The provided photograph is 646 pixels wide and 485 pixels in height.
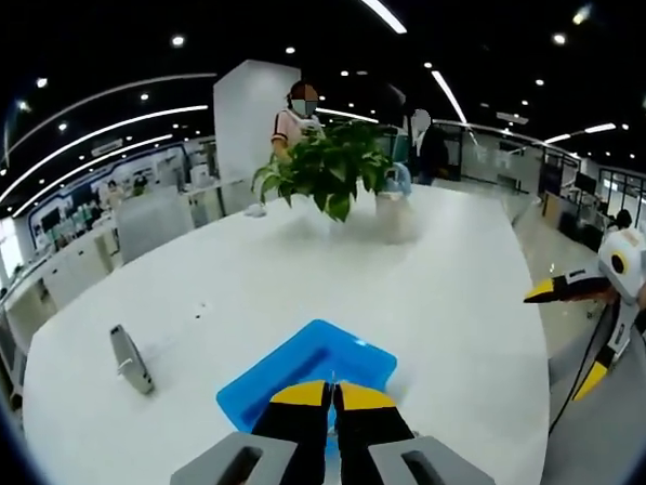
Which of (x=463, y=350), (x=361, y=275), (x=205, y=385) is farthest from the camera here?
(x=361, y=275)

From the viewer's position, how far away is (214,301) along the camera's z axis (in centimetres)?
41.3

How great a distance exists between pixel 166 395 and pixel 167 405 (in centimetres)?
1.8

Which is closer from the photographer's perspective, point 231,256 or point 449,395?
point 449,395

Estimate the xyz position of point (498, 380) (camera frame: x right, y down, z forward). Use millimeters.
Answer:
(237, 178, 196)

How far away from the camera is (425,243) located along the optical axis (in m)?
0.597

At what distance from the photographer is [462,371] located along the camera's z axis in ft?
0.745

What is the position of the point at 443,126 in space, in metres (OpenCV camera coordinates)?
(3.001, -3.104, 4.742)

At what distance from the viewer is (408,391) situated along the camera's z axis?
0.219 meters

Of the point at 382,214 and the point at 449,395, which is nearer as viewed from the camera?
the point at 449,395

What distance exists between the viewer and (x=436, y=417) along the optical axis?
177mm

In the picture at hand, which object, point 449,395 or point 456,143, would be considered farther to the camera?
point 456,143

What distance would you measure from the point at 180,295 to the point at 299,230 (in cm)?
42.1

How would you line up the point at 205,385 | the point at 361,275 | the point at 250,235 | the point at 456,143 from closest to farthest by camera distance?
the point at 205,385 → the point at 361,275 → the point at 250,235 → the point at 456,143

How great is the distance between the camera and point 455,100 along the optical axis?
11.966ft

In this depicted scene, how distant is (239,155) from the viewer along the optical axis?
9.714 feet

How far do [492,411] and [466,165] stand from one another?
6166 mm

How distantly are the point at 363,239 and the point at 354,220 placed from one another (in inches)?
6.88

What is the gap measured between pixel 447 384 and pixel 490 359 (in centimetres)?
8.8

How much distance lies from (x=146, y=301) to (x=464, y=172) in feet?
20.869

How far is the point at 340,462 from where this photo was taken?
5.80 inches

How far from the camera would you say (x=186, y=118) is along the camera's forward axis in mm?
3734

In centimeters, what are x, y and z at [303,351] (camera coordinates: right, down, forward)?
(-2.6, 13.7, 26.6)
